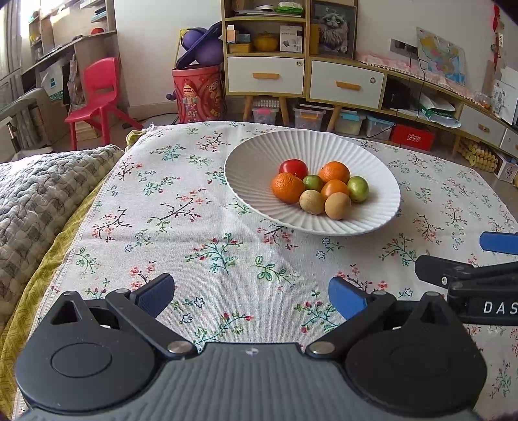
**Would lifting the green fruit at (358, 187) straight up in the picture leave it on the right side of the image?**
Yes.

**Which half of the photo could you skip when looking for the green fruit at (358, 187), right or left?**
Left.

